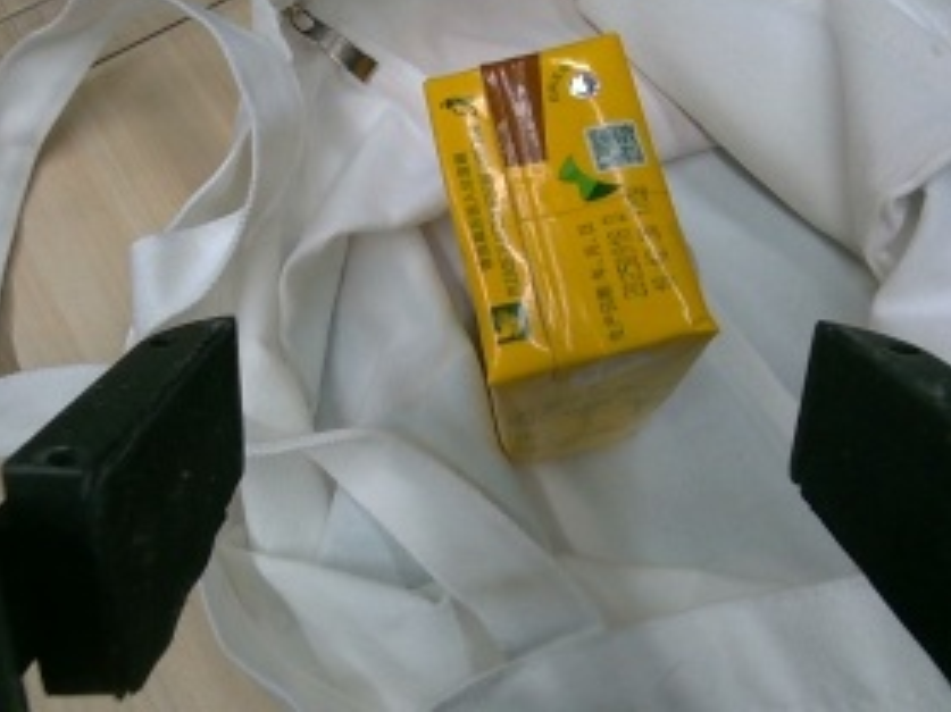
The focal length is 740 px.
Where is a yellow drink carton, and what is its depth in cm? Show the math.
Pixel: (570, 236)
Opposite edges: (467, 273), (675, 220)
Span in the image = √((675 - 467)² + (273 - 220)²) = 215 px
Physical span ≈ 3.8 cm
Distance = focal length · physical span / span in the image = 740 · 3.8 / 215 = 13.1 cm
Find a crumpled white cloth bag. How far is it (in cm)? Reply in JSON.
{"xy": [816, 114], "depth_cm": 22.6}
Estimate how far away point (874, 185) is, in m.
0.200
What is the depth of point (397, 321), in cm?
22.6
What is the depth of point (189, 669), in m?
0.206
